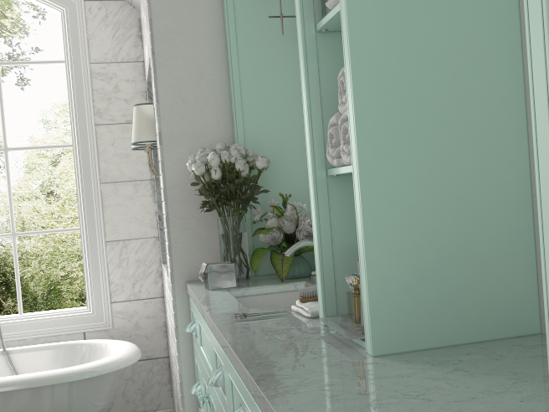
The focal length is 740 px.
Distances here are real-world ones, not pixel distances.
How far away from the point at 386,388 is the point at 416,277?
0.36m

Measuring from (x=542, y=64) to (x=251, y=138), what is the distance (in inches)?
108

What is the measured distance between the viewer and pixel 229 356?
2.01m

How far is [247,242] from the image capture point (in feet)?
11.2

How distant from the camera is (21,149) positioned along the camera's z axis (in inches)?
183

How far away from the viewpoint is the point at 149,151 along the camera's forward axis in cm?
397

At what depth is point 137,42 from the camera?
476 cm

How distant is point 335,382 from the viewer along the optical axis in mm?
1515

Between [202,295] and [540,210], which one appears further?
[202,295]

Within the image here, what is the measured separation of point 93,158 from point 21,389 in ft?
5.24

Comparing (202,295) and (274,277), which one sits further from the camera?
(274,277)

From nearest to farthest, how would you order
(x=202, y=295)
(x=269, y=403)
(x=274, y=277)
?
(x=269, y=403) < (x=202, y=295) < (x=274, y=277)

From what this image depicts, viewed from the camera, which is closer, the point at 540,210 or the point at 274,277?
the point at 540,210

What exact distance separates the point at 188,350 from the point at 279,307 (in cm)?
119

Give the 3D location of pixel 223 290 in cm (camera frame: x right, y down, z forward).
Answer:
(-22, 36, 318)

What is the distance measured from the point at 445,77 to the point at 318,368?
0.74 meters

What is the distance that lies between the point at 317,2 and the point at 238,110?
1.49m

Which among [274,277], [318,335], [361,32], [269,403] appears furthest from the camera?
[274,277]

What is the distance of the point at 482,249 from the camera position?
1756mm

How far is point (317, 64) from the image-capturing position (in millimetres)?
2136

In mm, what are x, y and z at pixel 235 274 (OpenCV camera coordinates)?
(-174, 309, 3368)

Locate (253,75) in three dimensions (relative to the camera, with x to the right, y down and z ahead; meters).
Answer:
(-0.10, -0.63, 3.61)

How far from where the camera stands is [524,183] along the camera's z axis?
5.83ft
